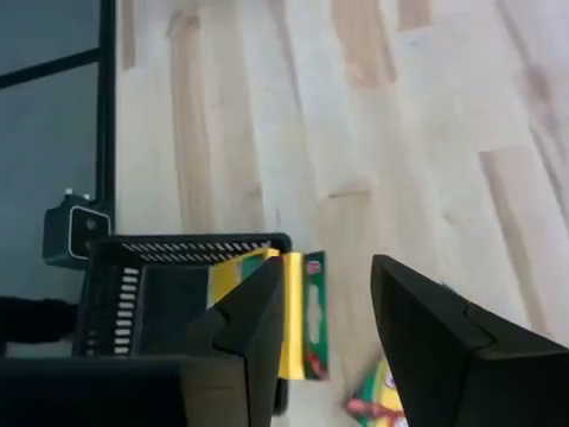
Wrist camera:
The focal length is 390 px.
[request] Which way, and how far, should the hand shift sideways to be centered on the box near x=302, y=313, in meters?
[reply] left by 0.009 m
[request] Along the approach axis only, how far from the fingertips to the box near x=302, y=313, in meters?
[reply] 0.094 m
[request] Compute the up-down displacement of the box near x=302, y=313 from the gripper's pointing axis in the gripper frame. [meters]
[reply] down by 0.077 m
